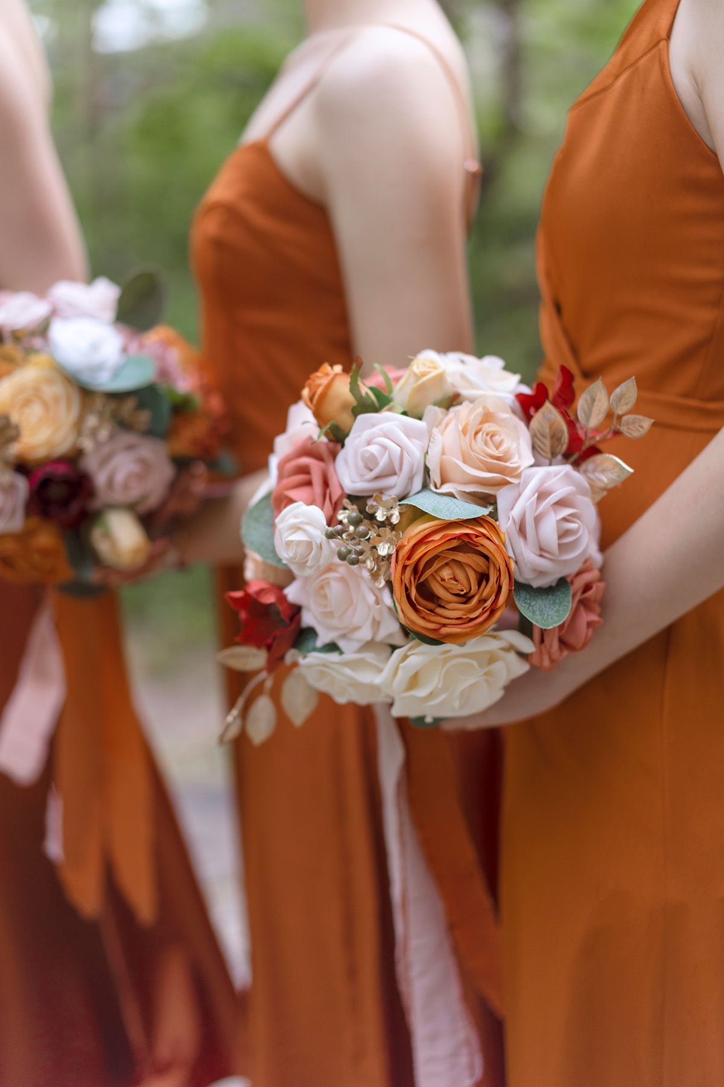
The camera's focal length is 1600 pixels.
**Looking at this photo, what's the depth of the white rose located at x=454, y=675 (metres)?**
0.99 m.

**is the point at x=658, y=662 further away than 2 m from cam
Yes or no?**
No.

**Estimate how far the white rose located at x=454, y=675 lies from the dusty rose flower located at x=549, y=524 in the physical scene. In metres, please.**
0.12 m.

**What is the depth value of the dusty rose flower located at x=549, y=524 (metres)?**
0.95 m.

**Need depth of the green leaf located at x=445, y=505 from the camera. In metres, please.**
0.95 m.

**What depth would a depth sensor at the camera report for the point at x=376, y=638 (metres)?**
1.00 m.

